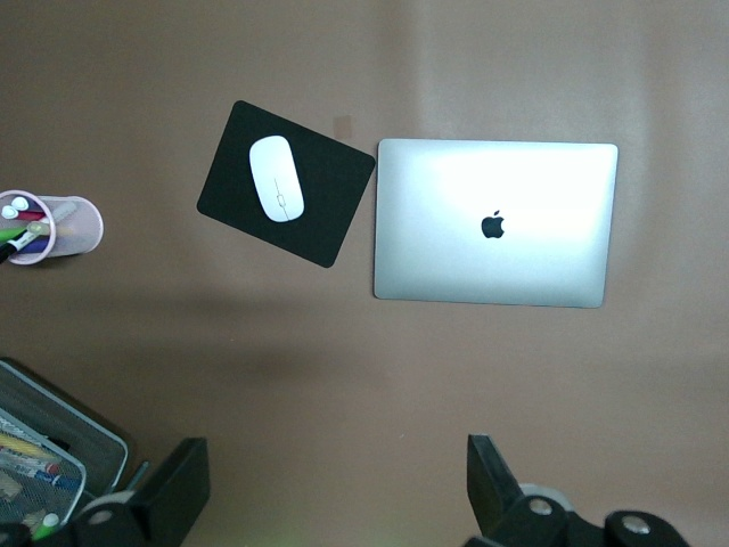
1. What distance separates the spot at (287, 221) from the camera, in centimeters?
around 60.0 centimeters
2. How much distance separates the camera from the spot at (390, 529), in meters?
around 0.648 meters
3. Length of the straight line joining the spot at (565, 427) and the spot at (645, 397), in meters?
around 0.113 meters
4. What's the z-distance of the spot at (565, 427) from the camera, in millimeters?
around 608 millimeters
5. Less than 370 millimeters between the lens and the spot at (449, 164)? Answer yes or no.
no
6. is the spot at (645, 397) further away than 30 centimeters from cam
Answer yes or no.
yes
